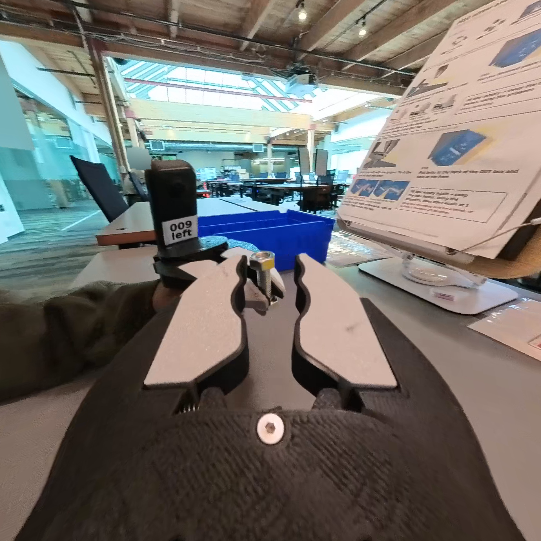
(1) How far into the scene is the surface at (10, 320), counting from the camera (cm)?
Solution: 22.7 cm
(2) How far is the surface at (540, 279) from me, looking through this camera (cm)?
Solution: 185.7 cm
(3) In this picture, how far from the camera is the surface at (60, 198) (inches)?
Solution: 180.4 in
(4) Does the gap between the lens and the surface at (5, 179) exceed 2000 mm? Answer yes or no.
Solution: yes
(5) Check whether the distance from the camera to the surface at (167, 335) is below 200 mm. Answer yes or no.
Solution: yes
